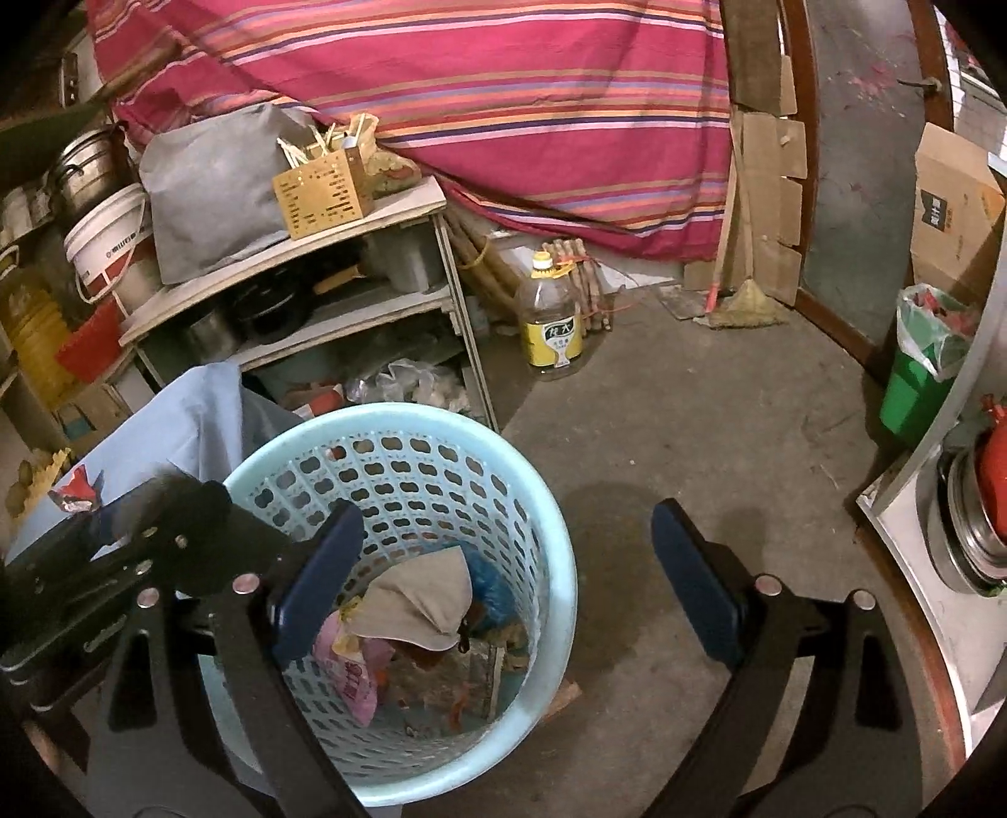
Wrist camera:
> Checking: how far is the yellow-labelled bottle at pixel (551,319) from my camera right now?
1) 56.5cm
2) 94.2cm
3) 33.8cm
2
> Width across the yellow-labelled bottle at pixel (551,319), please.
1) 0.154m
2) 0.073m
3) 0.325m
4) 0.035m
1
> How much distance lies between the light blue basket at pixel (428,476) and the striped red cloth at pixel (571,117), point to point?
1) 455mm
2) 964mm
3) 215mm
2
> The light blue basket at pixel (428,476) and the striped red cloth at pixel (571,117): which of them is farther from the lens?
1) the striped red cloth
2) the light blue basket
1
